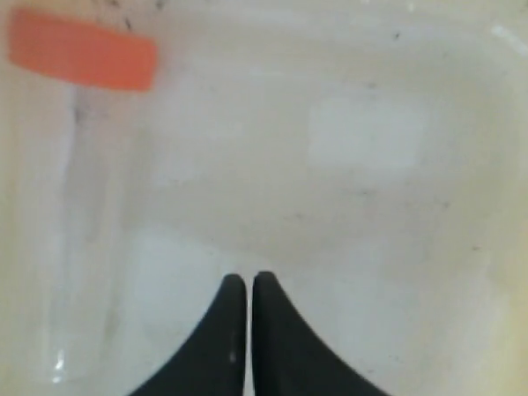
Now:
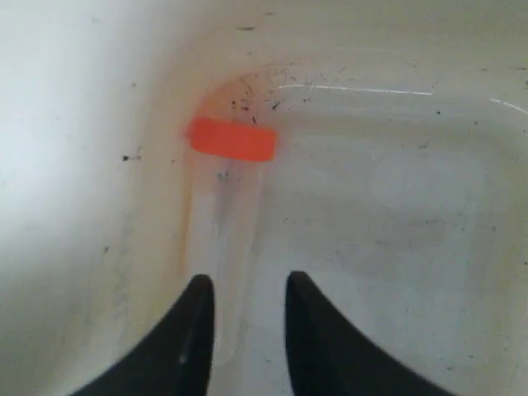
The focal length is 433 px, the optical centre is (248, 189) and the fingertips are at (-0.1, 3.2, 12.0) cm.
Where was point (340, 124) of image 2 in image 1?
[260, 42]
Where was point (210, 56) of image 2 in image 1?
out of view
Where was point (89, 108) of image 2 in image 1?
out of view
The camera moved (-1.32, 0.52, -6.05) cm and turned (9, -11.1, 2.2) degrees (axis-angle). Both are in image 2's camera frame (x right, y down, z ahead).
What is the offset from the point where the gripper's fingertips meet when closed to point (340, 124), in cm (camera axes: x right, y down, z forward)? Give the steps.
Same point in image 1: (260, 42)
Lens distortion: small
With the camera's turn undone = (260, 42) rotated by (-9, 11.1, -2.2) degrees = (339, 110)
Parallax in y = 110 − 124 = -14 px
Pixels from centre = 110 − 189 = -79 px
Depth = (focal length × move down − pixels from centre × move ahead) ÷ parallax = (433 × 0.52 − (-79) × (-6.05)) ÷ (-14) = (225.16 − 477.95) ÷ (-14) = -252.79 ÷ (-14) = 18.1 cm
Right of the camera = (x − centre x) × depth ÷ focal length = (340 − 248) × 18.1 ÷ 433 = 3.8 cm
Down from the camera = (y − centre y) × depth ÷ focal length = (124 − 189) × 18.1 ÷ 433 = -2.7 cm
From the fingertips = (right, down, depth) − fingertips = (3.8, -2.7, 18.1) − (-0.1, 3.2, 12.0) = (3.9, -5.9, 6.1) cm
Would the fingertips close on that exact spot? no
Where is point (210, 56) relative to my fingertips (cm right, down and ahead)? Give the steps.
Same point in image 1: out of view, so can't triangulate
Estimated depth ≈ 14.4 cm
Right of the camera = (x − centre x) × depth ÷ focal length = (210 − 248) × 14.4 ÷ 433 = -1.3 cm
Down from the camera = (y − centre y) × depth ÷ focal length = (56 − 189) × 14.4 ÷ 433 = -4.4 cm
From the fingertips = (right, down, depth) − fingertips = (-1.3, -4.4, 14.4) − (-0.1, 3.2, 12.0) = (-1.2, -7.6, 2.4) cm
Would the fingertips close on that exact spot? no
